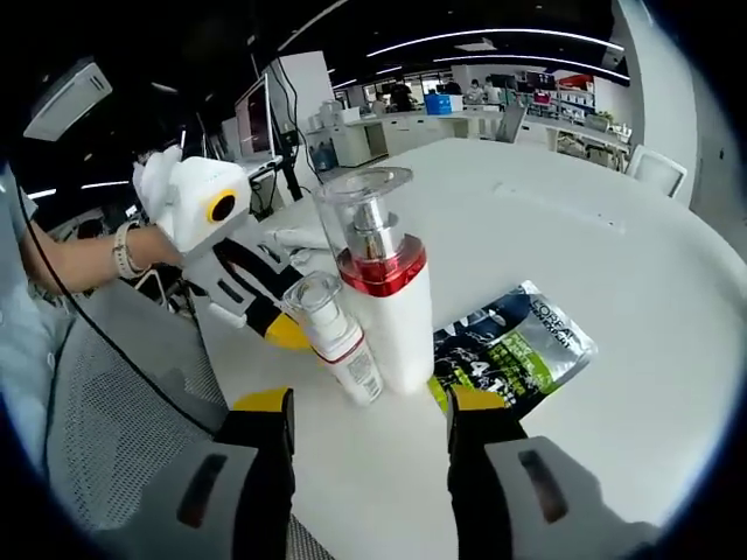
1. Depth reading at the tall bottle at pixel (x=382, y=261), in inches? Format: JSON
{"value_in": 4.2}
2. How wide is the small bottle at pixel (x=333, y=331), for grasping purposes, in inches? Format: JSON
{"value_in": 1.1}
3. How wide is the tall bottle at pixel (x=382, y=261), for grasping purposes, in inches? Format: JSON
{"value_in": 1.6}
